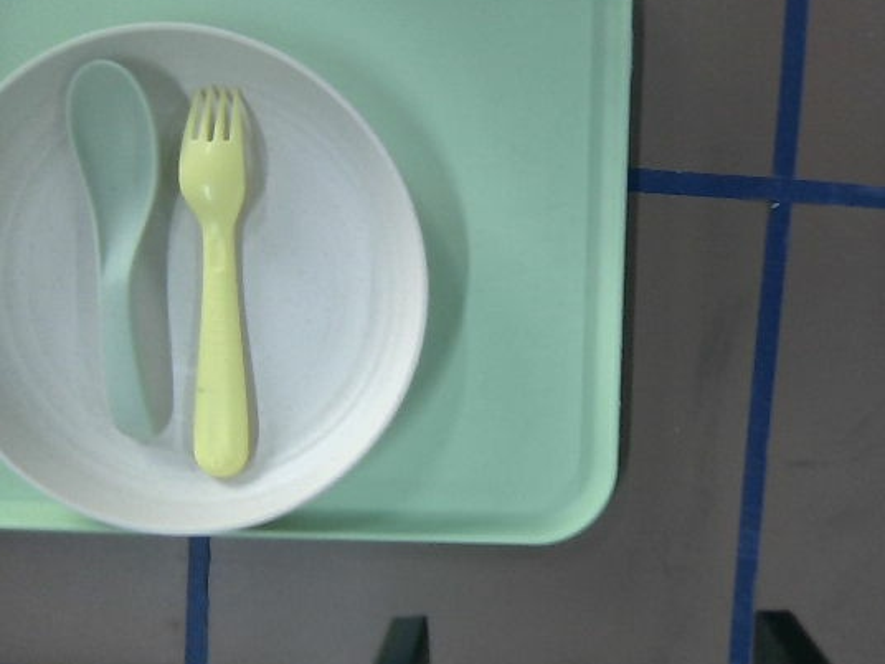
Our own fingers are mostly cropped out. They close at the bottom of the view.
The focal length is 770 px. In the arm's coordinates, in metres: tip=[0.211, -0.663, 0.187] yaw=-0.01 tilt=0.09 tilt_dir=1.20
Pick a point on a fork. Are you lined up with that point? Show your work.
Fork: pixel (215, 132)
Spot straight below the gripper: (550, 500)
Gap right in the image ≈ -0.134 m
Gap up in the image ≈ 0.156 m
Image right, in the arm's axes = (cos(yaw), sin(yaw)) = (cos(-0.01), sin(-0.01)) = (1.000, -0.010)
Image up, in the arm's axes = (-sin(yaw), cos(yaw)) = (0.010, 1.000)
Move = gap right × image right + gap up × image up = -0.134 × (1.000, -0.010) + 0.156 × (0.010, 1.000) = (-0.132, 0.157) m
Target = tip + move = (0.211, -0.663) + (-0.132, 0.157) = (0.079, -0.506) m
Distance to move = √((-0.132)² + 0.157²) = 0.205 m
Lined up (within 0.02 m)? 0.205 ≥ 0.02, so no
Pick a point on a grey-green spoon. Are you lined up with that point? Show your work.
Grey-green spoon: pixel (108, 108)
Spot straight below the gripper: (550, 500)
Gap right in the image ≈ -0.175 m
Gap up in the image ≈ 0.166 m
Image right, in the arm's axes = (cos(yaw), sin(yaw)) = (cos(-0.01), sin(-0.01)) = (1.000, -0.010)
Image up, in the arm's axes = (-sin(yaw), cos(yaw)) = (0.010, 1.000)
Move = gap right × image right + gap up × image up = -0.175 × (1.000, -0.010) + 0.166 × (0.010, 1.000) = (-0.173, 0.168) m
Target = tip + move = (0.211, -0.663) + (-0.173, 0.168) = (0.038, -0.495) m
Distance to move = √((-0.173)² + 0.168²) = 0.241 m
Lined up (within 0.02 m)? 0.241 ≥ 0.02, so no
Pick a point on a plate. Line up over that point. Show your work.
Plate: pixel (336, 284)
Spot straight below the gripper: (550, 500)
Gap right in the image ≈ -0.089 m
Gap up in the image ≈ 0.094 m
Image right, in the arm's axes = (cos(yaw), sin(yaw)) = (cos(-0.01), sin(-0.01)) = (1.000, -0.010)
Image up, in the arm's axes = (-sin(yaw), cos(yaw)) = (0.010, 1.000)
Move = gap right × image right + gap up × image up = -0.089 × (1.000, -0.010) + 0.094 × (0.010, 1.000) = (-0.088, 0.095) m
Target = tip + move = (0.211, -0.663) + (-0.088, 0.095) = (0.123, -0.568) m
Distance to move = √((-0.088)² + 0.095²) = 0.129 m
Lined up already (within 0.02 m)? 0.129 ≥ 0.02, so no
